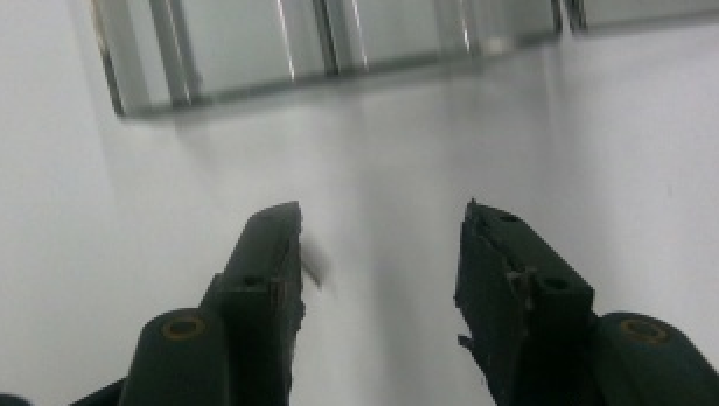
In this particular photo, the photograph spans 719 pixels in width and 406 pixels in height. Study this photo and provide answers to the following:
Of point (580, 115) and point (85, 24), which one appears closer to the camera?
point (85, 24)

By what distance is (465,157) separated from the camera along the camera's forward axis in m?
0.19

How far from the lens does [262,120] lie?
0.588ft

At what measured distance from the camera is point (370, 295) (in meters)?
0.19

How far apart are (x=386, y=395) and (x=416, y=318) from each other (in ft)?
0.11

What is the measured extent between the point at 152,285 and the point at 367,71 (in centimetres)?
10.9

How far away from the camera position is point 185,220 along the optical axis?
17.9 cm

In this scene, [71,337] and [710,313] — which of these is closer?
[71,337]

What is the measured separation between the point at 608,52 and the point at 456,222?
8.3cm

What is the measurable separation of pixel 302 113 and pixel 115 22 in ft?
0.23

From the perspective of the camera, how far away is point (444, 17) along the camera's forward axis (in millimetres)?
184

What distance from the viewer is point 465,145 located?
0.620 ft

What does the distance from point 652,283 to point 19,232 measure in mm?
237

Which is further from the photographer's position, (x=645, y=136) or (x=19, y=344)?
(x=645, y=136)

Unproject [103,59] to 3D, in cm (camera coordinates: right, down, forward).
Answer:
(-8.8, -4.9, 17.1)

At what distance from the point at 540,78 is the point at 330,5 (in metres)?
0.08

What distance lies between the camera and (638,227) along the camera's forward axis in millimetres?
200

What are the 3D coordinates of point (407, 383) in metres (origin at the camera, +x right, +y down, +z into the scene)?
(0.018, 0.070, 0.193)

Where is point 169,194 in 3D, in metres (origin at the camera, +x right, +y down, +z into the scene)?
(-0.068, -0.003, 0.177)

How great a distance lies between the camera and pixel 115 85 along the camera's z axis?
17.2cm

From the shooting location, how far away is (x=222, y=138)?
0.18m
